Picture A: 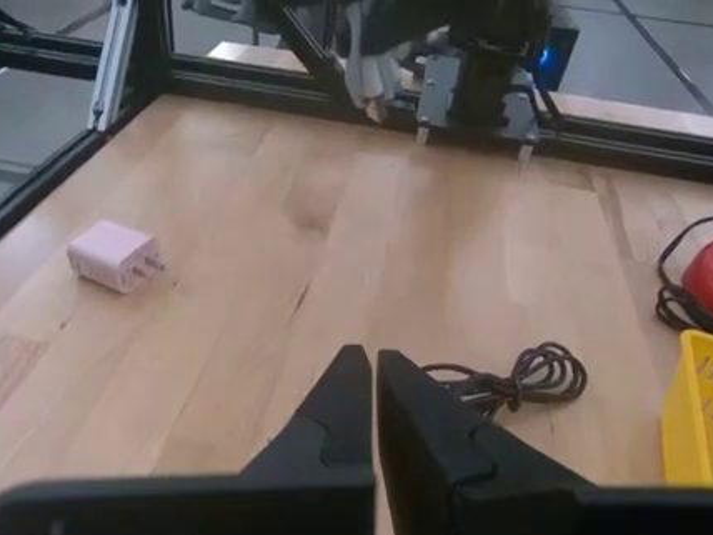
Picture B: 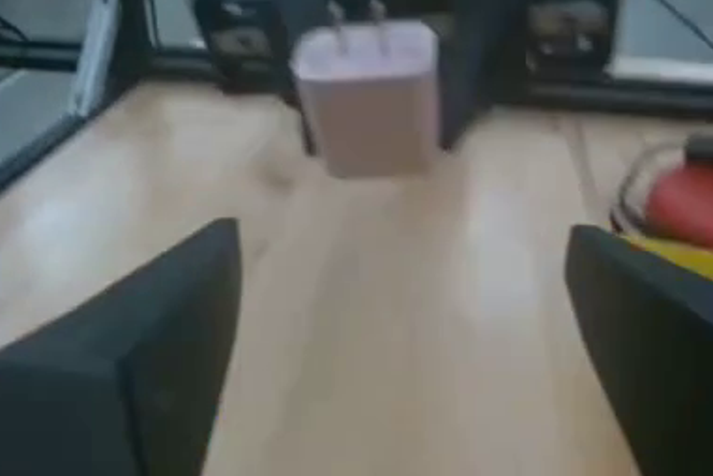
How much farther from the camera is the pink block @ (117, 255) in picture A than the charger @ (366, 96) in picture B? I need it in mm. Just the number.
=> 166
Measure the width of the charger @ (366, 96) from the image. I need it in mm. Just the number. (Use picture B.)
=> 42
